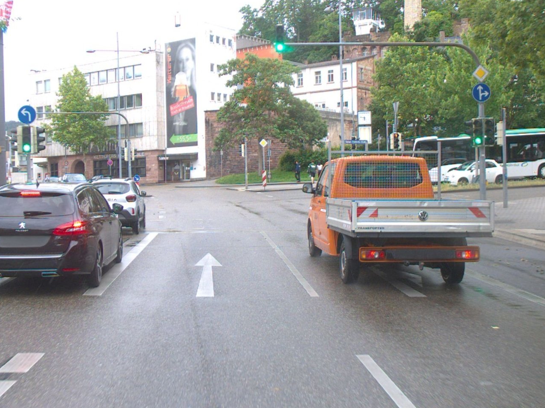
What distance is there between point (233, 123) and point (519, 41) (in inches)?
1856

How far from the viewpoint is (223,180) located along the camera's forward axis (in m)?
63.5

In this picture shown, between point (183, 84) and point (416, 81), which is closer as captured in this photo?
point (416, 81)

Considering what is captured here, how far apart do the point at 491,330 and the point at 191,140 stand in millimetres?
72082

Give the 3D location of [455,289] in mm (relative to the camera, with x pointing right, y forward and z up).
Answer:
(2473, 9492, -1096)

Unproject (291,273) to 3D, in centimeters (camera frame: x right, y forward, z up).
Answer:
(31, 1135, -109)

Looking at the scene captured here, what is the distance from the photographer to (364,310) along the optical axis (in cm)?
876

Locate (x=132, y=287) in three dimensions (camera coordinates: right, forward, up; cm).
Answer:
(-198, 968, -113)

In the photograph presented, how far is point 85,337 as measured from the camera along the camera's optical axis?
690 centimetres

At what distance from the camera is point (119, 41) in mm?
51484

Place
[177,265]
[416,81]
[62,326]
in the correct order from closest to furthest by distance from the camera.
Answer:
[62,326]
[177,265]
[416,81]

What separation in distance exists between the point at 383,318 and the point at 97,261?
13.1ft

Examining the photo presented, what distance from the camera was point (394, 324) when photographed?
25.3ft

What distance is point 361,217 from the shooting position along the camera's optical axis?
926cm

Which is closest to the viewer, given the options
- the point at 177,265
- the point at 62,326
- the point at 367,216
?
the point at 62,326

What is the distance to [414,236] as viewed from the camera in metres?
9.28

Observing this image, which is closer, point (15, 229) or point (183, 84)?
point (15, 229)

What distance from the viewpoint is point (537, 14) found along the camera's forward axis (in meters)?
16.1

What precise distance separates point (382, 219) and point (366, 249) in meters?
0.80

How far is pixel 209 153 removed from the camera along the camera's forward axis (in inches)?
3008

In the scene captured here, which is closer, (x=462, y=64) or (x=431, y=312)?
(x=431, y=312)

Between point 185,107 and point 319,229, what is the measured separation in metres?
67.1

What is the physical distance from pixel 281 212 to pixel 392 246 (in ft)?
56.0
